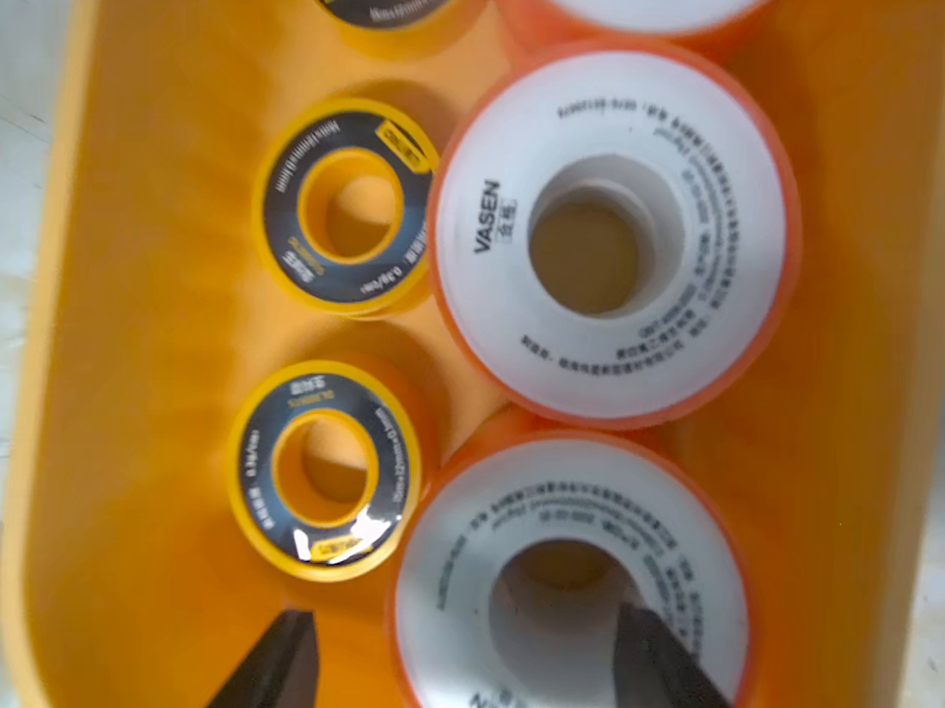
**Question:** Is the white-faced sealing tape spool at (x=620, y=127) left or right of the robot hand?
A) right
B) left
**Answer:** A

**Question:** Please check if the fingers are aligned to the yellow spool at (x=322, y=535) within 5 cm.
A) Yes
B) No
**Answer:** A

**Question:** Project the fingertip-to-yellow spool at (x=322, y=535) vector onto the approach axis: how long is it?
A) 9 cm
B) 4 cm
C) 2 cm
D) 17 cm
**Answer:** B

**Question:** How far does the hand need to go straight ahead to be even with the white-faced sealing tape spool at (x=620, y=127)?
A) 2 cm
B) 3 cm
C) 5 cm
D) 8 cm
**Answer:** C

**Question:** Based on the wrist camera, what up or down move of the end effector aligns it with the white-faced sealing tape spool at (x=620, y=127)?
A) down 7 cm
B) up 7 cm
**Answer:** B

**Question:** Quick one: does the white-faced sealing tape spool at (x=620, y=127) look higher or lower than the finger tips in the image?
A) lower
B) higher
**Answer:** B

